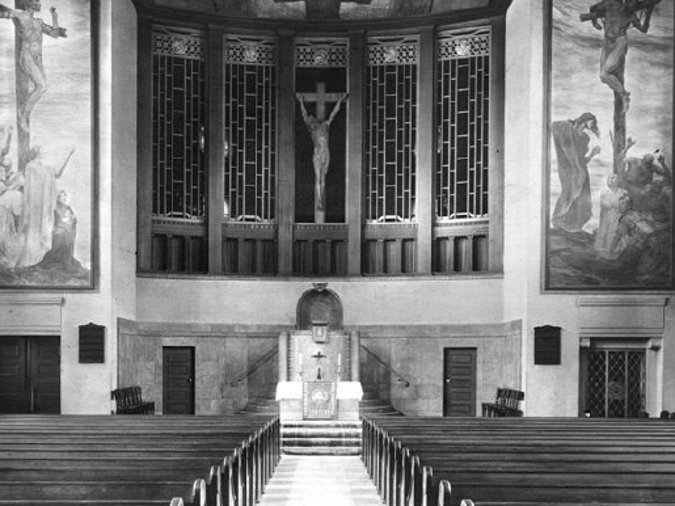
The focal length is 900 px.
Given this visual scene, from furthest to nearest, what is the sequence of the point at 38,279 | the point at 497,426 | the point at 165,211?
the point at 165,211
the point at 38,279
the point at 497,426

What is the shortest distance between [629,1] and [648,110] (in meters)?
2.29

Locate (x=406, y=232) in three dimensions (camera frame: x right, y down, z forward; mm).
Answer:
(1704, -500, 22177)

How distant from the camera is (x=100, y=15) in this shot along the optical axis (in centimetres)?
1830

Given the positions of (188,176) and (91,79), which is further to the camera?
(188,176)

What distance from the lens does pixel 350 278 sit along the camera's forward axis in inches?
861

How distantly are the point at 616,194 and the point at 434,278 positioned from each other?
4.86 metres

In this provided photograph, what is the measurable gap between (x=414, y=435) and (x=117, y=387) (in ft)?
30.5

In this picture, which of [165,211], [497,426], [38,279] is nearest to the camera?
[497,426]

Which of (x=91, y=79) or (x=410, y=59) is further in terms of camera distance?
(x=410, y=59)

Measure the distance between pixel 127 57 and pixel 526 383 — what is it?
11.0 meters

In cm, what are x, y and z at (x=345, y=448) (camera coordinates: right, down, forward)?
(14, 346, 1601)

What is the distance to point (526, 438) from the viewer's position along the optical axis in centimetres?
1012

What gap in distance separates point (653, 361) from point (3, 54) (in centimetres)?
1473

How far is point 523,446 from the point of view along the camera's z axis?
9066mm

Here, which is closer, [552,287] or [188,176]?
[552,287]

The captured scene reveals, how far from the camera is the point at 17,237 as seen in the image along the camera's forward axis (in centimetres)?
1810

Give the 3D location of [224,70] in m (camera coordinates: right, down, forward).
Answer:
(-2.78, -4.51, 22.14)

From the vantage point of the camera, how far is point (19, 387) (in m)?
18.5

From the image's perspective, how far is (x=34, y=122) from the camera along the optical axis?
59.7 feet

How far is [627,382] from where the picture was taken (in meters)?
18.8

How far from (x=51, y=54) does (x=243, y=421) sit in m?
9.32

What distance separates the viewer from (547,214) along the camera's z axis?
18457 millimetres
